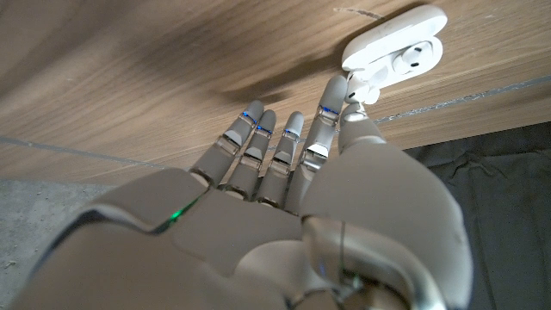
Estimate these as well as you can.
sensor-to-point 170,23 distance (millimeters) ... 112
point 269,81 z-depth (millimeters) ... 171
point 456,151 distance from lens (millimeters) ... 473
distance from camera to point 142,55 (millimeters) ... 131
